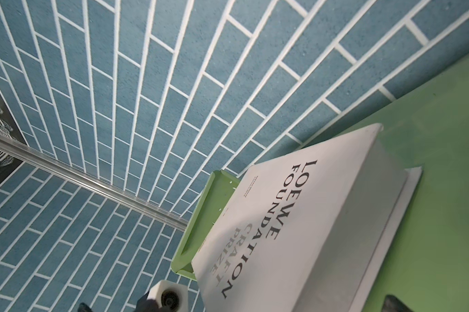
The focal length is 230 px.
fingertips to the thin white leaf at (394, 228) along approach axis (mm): 67
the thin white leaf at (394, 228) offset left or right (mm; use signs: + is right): 91
